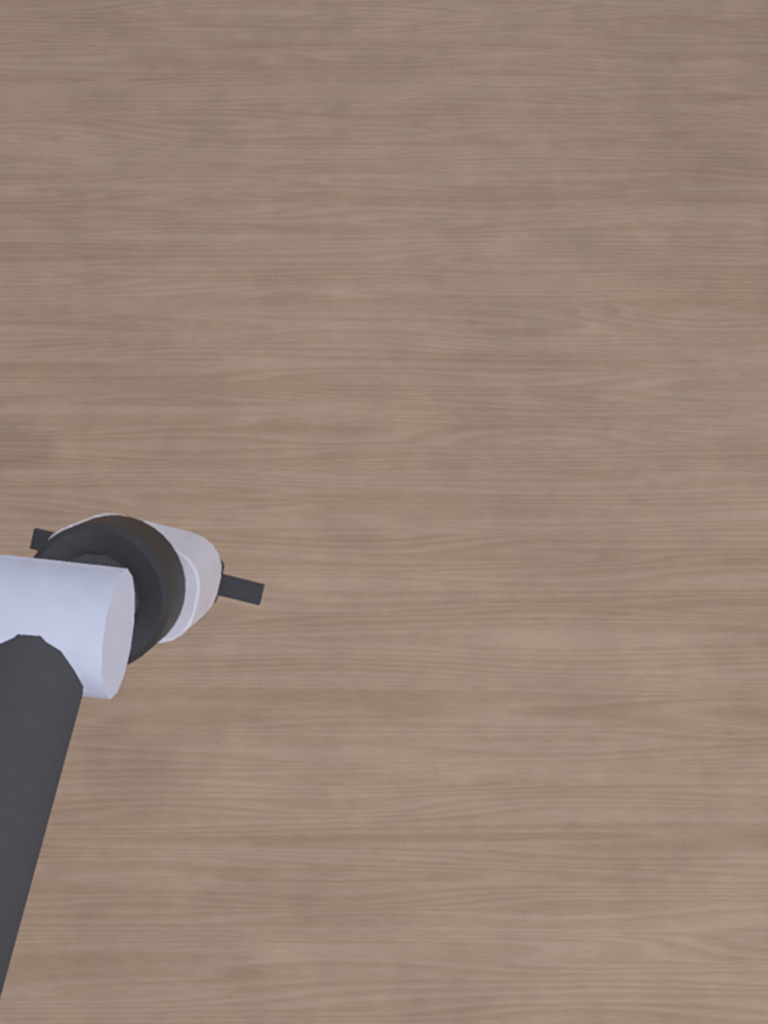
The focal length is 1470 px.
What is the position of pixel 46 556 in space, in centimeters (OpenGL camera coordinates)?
(-15.3, -2.0, -66.8)

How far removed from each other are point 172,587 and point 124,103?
681 millimetres

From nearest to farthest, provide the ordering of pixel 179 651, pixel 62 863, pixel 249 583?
pixel 249 583 < pixel 62 863 < pixel 179 651

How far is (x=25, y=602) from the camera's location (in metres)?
0.576

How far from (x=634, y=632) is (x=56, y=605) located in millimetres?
499

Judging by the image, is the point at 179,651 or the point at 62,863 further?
the point at 179,651

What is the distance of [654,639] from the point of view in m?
0.974

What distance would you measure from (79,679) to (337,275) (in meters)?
0.615

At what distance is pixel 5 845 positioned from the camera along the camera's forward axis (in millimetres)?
525

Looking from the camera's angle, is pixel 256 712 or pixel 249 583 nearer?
pixel 249 583

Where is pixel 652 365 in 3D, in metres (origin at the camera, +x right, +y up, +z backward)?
(0.199, 0.109, -1.094)

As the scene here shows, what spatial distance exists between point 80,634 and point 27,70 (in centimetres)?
81.9

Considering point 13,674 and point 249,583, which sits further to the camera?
point 249,583

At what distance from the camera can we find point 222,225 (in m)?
1.161

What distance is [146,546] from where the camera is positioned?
667mm

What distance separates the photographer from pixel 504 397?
1.076m

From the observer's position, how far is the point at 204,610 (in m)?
0.743

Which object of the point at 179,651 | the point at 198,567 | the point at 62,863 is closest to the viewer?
the point at 198,567

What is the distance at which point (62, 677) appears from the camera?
0.570 meters

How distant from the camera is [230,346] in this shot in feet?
3.601

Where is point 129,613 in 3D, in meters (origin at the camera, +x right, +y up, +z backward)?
(-0.106, -0.042, -0.614)

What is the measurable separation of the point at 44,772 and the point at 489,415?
0.582m

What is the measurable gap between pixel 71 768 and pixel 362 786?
0.597ft
